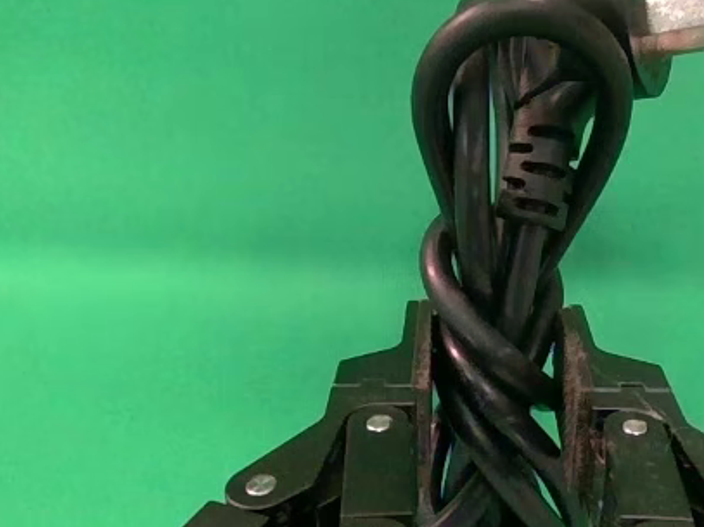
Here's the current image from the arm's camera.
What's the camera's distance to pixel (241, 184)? Close to 23.3 cm.
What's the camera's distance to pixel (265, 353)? Close to 23.0 cm.
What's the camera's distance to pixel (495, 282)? Close to 14.7 cm.
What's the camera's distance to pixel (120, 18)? Close to 24.1 cm.
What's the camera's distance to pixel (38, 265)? Close to 24.3 cm.
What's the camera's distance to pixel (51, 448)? Close to 24.1 cm.
